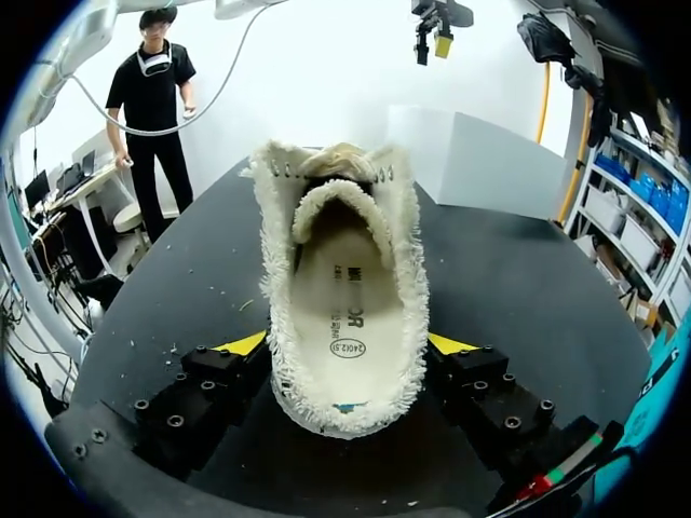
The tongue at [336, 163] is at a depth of 6.4 in.
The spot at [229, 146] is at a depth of 49.9 in.
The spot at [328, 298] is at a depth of 5.0 in.
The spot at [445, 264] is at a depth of 7.8 in.
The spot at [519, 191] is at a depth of 11.6 in.
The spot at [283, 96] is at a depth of 43.9 in.
